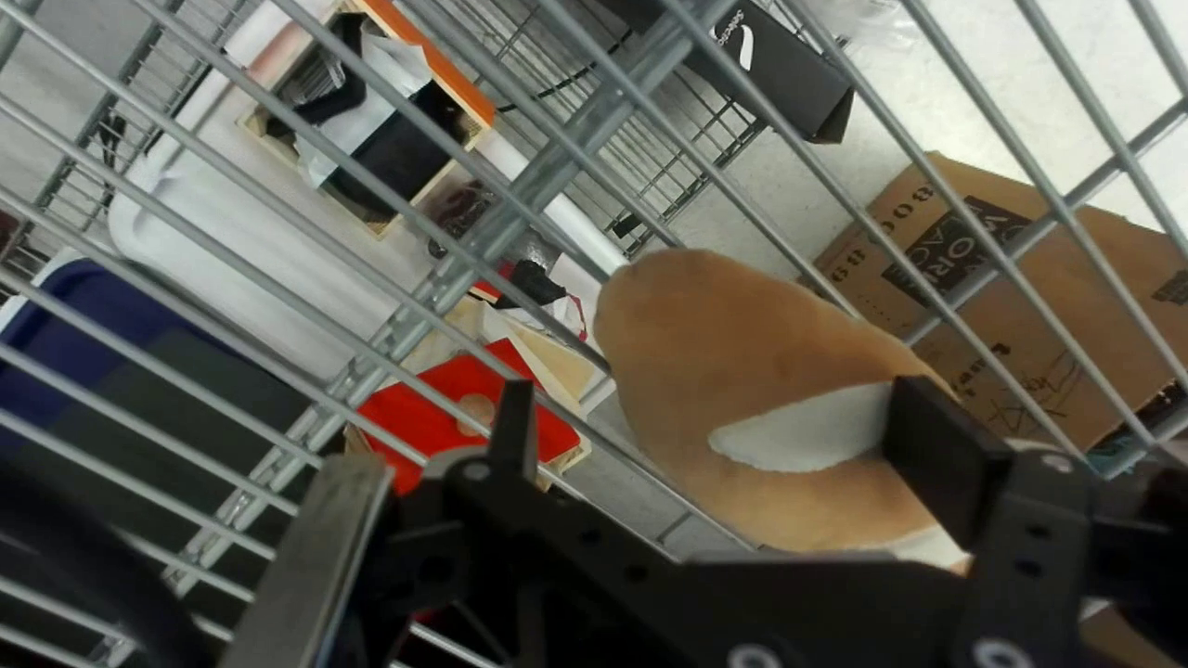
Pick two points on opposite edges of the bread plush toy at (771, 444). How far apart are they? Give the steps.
True size ≈ 5.9 cm
Opposite edges: (728, 525), (842, 312)
Apparent size = √((842 - 728)² + (525 - 312)²) = 242 px
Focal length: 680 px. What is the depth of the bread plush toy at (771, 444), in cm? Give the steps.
Depth = focal length · true size / apparent size = 680 · 5.9 / 242 = 16.6 cm
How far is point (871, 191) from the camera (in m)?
0.905
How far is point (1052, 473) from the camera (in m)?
0.121
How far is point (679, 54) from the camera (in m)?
0.163
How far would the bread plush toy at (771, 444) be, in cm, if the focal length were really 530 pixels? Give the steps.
Depth = focal length · true size / apparent size = 530 · 5.9 / 242 = 12.9 cm
